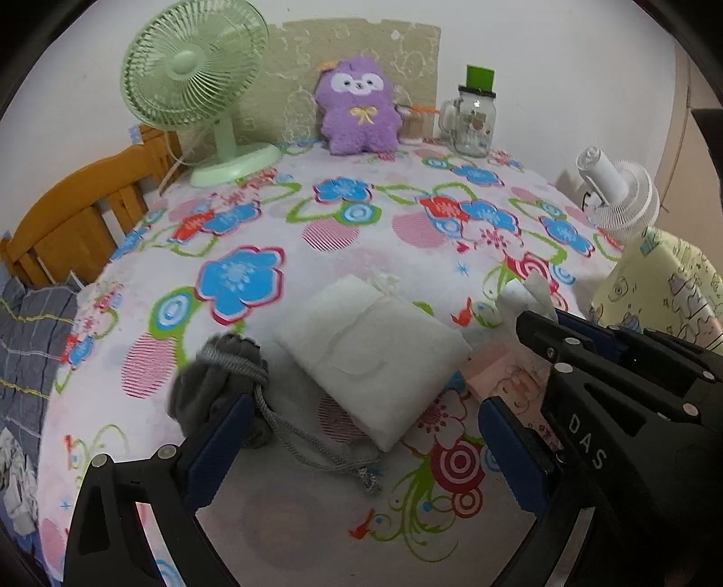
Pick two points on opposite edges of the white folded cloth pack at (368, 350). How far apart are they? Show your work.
True span ≈ 6.8 cm
Edge pixels: (326, 392), (415, 305)
Apparent span = √((415 - 326)² + (392 - 305)²) = 124 px
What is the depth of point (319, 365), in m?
0.14
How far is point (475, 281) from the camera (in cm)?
20.8
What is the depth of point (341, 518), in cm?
10.6
